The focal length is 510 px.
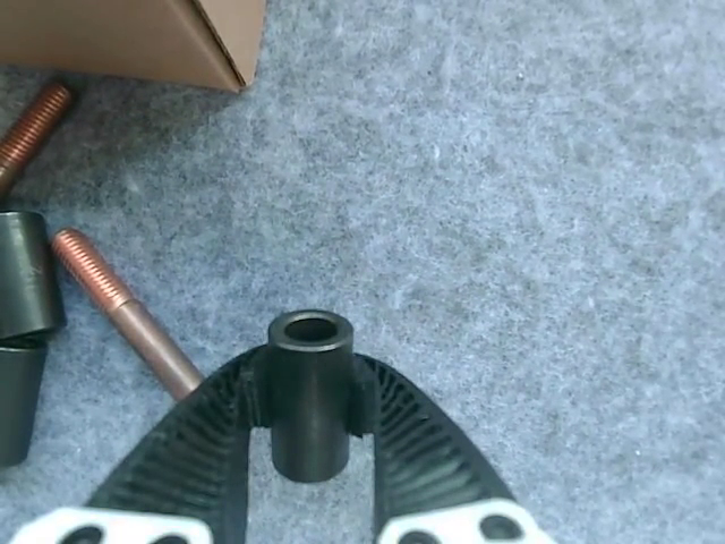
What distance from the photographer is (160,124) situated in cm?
15.4

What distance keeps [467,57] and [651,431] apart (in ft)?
0.39

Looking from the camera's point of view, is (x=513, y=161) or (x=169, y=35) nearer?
(x=169, y=35)

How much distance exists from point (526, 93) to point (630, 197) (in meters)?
0.04

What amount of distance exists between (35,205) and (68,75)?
4.0 cm

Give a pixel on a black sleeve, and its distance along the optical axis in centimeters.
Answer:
(309, 404), 10.7 centimeters

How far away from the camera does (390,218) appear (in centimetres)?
15.0

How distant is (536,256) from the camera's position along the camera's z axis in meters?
0.15

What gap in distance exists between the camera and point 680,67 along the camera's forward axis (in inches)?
5.94

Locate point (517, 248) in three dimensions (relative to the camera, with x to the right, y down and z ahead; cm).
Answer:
(4.7, -0.5, 15.0)

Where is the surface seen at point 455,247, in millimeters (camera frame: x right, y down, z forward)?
(30, -5, 150)

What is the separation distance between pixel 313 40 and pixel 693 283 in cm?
13.1

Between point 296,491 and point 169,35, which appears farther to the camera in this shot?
point 296,491

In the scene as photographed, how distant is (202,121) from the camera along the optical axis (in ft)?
0.50

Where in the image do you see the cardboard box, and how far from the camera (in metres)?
[125,34], 0.117 metres

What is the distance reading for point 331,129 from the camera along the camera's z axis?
5.99 inches

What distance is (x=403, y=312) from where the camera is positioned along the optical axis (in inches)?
5.89

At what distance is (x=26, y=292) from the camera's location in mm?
140
